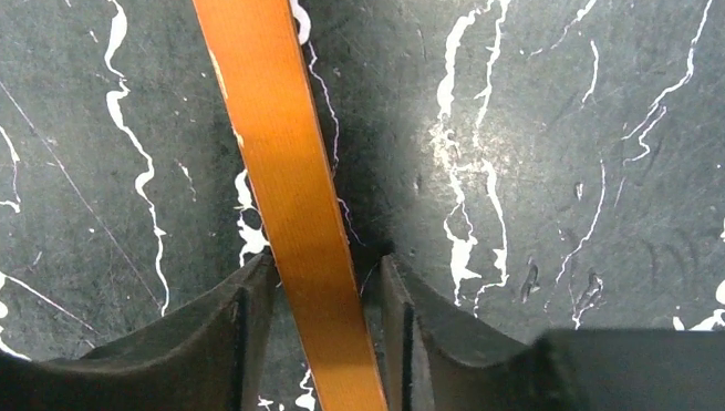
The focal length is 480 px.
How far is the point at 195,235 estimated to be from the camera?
14.6 cm

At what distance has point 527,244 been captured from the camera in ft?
0.498

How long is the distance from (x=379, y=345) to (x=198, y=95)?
10.0 cm

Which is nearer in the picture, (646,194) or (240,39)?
(240,39)

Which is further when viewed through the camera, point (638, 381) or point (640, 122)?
point (640, 122)

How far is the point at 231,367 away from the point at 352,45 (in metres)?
0.083

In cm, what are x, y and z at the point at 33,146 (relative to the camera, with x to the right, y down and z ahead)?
(-9.3, -1.7, 13.2)

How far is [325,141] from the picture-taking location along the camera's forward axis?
135 millimetres

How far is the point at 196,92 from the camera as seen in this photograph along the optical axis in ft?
0.420

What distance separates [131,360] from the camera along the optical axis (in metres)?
0.066

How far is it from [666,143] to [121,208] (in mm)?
161

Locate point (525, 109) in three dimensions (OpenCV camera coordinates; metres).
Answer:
(0.045, -0.027, 0.134)

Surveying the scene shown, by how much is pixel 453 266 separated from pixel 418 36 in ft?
0.234

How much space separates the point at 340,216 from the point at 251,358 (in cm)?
4.4

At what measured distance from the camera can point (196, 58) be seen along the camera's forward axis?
0.409 ft

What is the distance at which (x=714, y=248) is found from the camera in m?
0.155

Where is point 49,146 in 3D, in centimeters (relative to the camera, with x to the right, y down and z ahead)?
(-8.9, -1.7, 13.2)

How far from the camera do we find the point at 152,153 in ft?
0.442

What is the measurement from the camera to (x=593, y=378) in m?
0.032

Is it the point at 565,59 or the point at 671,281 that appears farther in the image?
the point at 671,281

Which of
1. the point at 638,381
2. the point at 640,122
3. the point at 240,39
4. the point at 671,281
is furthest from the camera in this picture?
the point at 671,281

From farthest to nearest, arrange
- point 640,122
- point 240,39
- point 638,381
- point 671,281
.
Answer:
point 671,281 → point 640,122 → point 240,39 → point 638,381

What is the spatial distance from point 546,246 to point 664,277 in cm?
4.3
